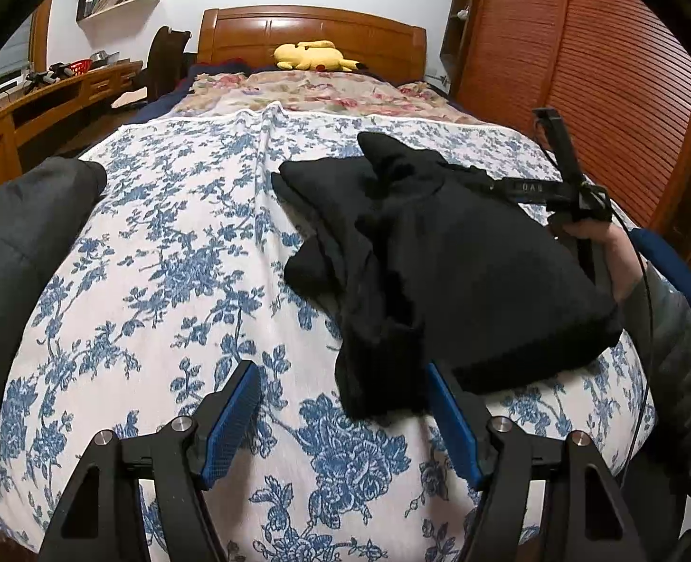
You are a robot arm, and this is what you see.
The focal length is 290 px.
Report the depth value at the point at column 316, row 433. Use mm. No need to be exact. Answer: approx. 109 millimeters
how far away is the point at column 448, row 372 from the camera in this shot
Use mm. No need to be exact. Answer: approx. 102 millimeters
Pick the farther one: the point at column 174, row 126 or the point at column 529, row 114. Answer: the point at column 529, row 114
how far away is the point at column 316, row 433 from the point at column 529, row 114
Use mm. No need to be exact. Answer: approx. 1356 millimeters
